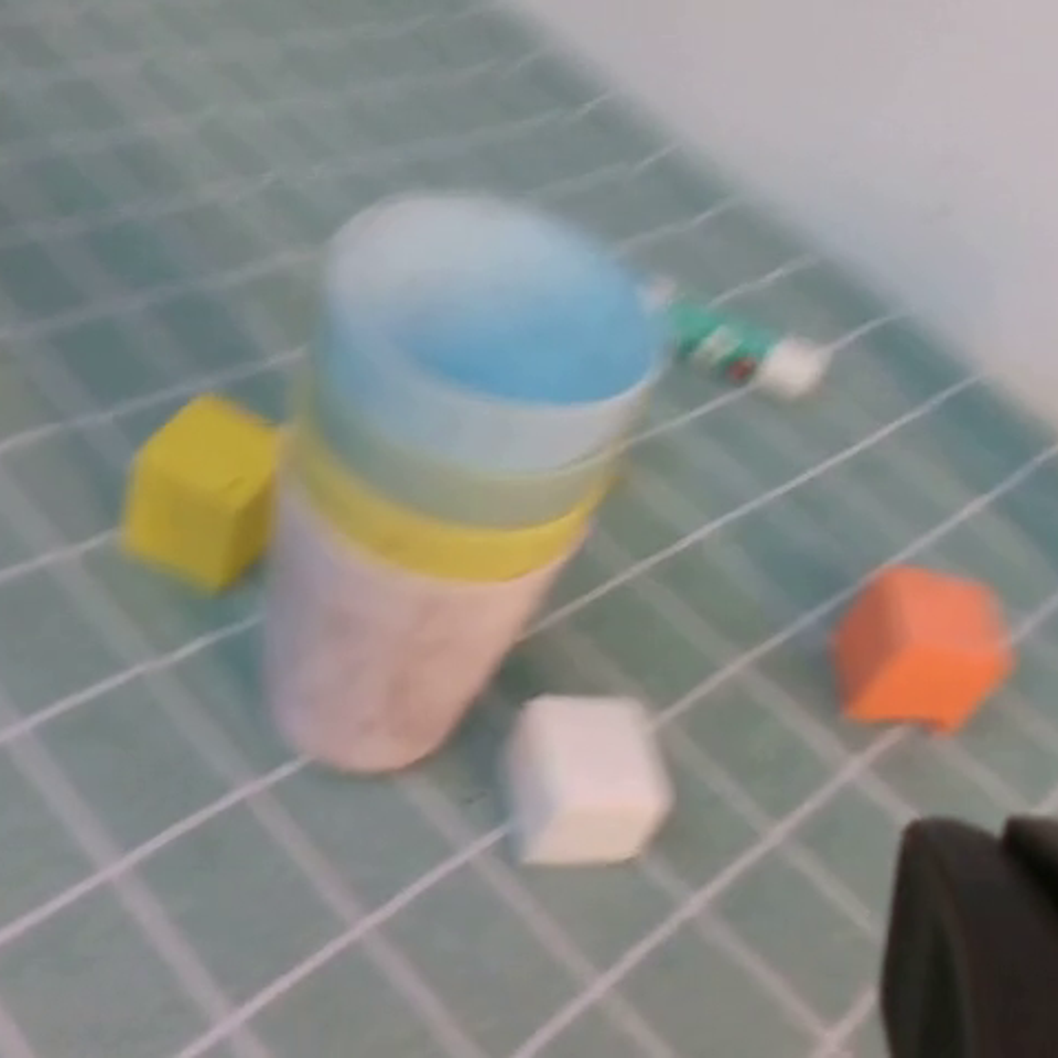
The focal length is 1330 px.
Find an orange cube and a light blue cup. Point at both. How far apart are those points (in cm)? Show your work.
Orange cube: at (922, 649), depth ≈ 41.2 cm
Light blue cup: at (488, 336), depth ≈ 31.2 cm
Offset across the image ≈ 15.9 cm
Depth offset = 41.2 − 31.2 = 10.0 cm
Straight-line distance = √(offset across the image² + depth offset²) = √(15.9² + 10.0²) = 18.8 cm
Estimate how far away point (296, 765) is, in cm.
36.3
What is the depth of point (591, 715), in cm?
36.1
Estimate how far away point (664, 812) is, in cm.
38.7
